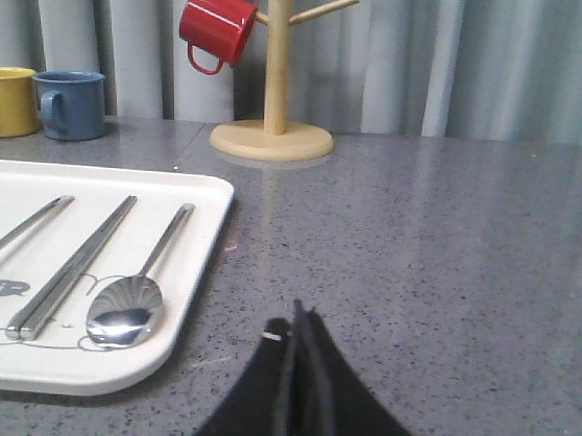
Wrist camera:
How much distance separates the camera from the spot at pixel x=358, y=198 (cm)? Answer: 47.3 centimeters
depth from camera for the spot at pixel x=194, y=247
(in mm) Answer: 357 millimeters
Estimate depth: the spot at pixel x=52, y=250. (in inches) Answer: 13.5 inches
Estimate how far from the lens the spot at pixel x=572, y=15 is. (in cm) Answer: 65.4 centimeters
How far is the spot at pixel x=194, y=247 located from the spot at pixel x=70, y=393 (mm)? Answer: 151 millimeters
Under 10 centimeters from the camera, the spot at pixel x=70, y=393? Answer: No
